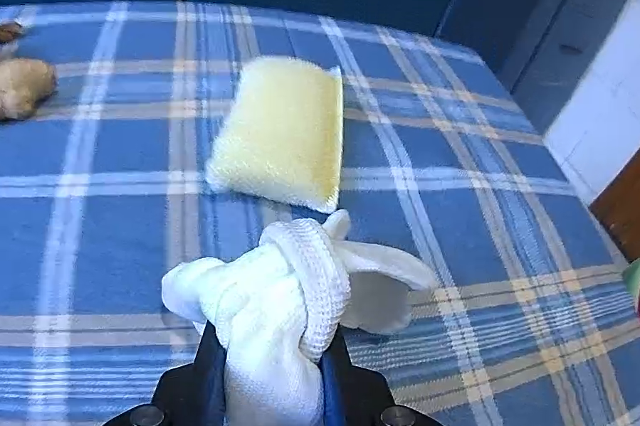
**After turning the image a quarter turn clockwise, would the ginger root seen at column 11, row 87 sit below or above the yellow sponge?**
above

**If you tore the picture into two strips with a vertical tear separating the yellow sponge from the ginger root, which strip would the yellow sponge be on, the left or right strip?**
right

